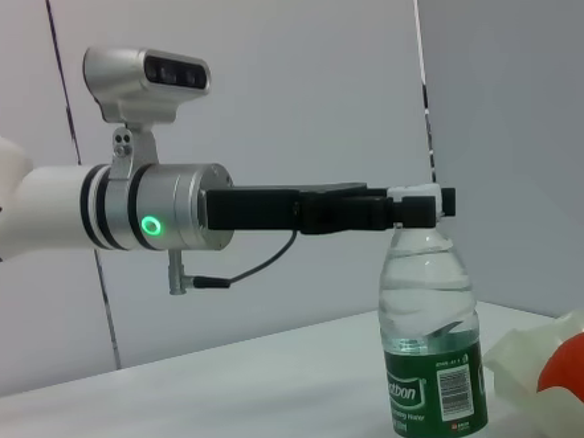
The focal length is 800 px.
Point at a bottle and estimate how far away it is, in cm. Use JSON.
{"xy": [428, 302], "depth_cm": 46.6}
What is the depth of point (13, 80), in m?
0.799
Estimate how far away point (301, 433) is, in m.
0.602
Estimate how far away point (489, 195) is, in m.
0.904
